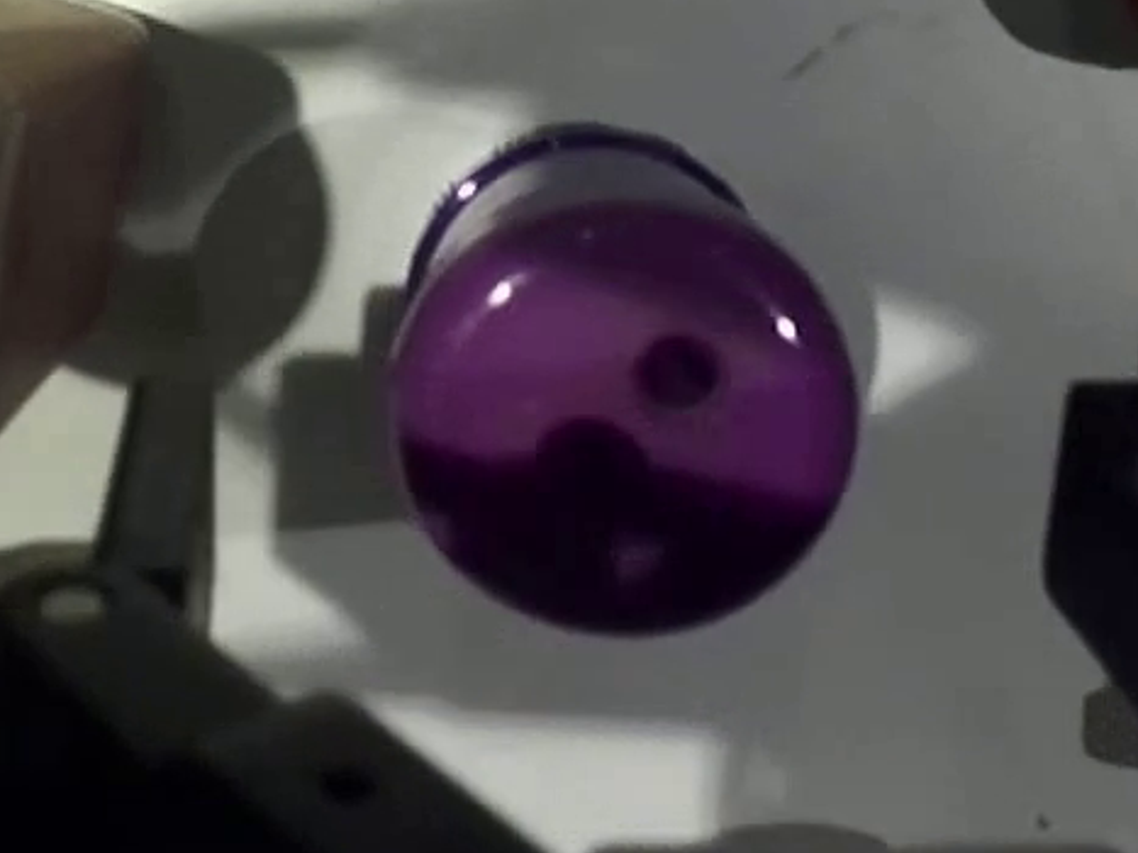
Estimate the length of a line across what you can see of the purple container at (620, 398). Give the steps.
Real size ≈ 4.4 cm
Opposite edges: (443, 554), (771, 237)
Size in the image = √((771 − 443)² + (554 − 237)²) = 456 px
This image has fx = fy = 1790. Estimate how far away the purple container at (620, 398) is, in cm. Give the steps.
Distance = focal length × real size ÷ size in the image = 1790 × 4.4 ÷ 456 = 17.3 cm
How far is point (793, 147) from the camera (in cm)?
22.4
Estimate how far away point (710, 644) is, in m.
0.237
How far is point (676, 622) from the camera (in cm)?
17.4
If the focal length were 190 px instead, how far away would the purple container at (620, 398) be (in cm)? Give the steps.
Distance = focal length × real size ÷ size in the image = 190 × 4.4 ÷ 456 = 1.8 cm
